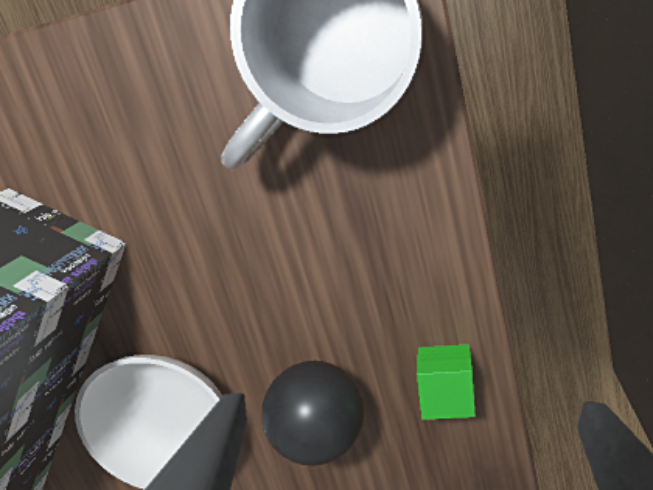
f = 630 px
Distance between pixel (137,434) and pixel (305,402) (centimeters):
13.7
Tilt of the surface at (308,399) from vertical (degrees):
41
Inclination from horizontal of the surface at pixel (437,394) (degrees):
0
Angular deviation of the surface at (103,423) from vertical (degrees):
35
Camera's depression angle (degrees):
68
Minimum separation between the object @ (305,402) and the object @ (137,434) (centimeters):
2.1
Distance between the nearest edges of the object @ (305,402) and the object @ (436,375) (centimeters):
3.2
